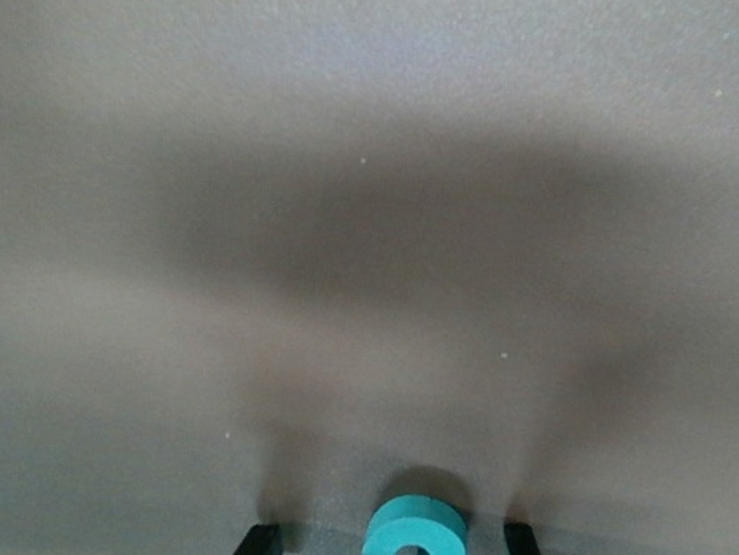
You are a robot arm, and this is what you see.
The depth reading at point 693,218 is 0.116 m.
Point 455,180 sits 0.119 m from the camera.
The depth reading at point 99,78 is 0.122 m.
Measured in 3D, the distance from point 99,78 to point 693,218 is 0.116 m.
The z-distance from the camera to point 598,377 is 0.129 m.
